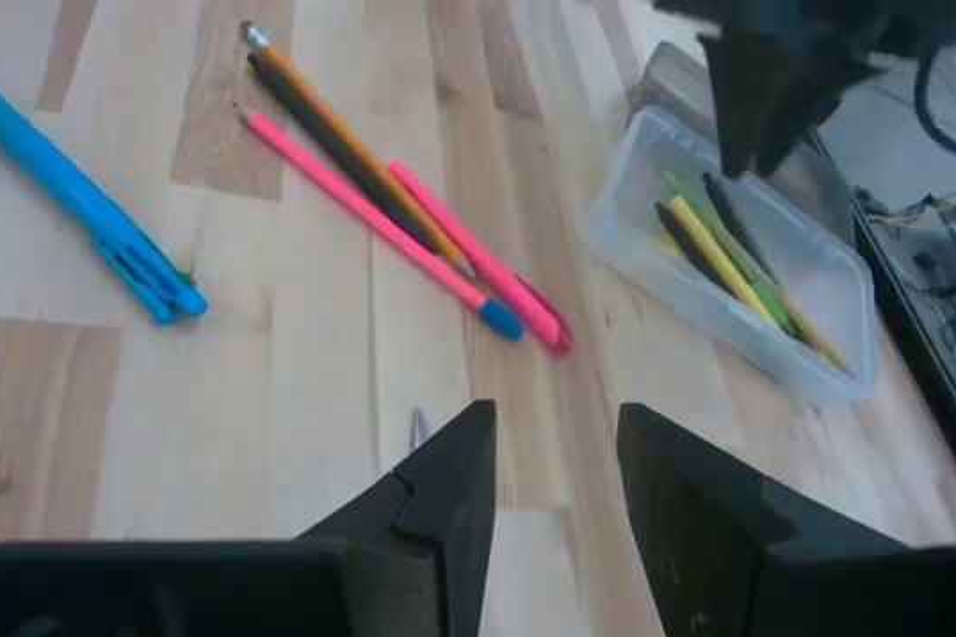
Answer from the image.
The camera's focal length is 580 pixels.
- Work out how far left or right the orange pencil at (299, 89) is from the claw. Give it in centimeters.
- The left-right offset of the orange pencil at (299, 89) with respect to the end effector is 12.1 centimeters to the left.
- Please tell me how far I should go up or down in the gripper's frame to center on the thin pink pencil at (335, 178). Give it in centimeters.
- The up/down offset of the thin pink pencil at (335, 178) from the tool axis, in gripper coordinates, is 2.3 centimeters up.
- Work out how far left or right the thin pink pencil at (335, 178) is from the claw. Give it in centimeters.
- The left-right offset of the thin pink pencil at (335, 178) with respect to the end effector is 9.6 centimeters to the left.
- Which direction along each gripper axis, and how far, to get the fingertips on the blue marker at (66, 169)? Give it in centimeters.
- In the end effector's own frame, reaching the blue marker at (66, 169) takes a move of 18.1 centimeters to the left, 3.4 centimeters up and 13.2 centimeters forward.
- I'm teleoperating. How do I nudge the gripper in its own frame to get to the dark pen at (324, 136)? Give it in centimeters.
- The fingertips will meet the dark pen at (324, 136) after a gripper-frame move of 10.5 centimeters to the left, 4.3 centimeters up and 21.8 centimeters forward.
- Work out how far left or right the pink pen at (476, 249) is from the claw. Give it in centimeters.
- The left-right offset of the pink pen at (476, 249) with respect to the end effector is 2.7 centimeters to the left.
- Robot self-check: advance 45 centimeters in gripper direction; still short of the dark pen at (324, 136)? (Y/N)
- N
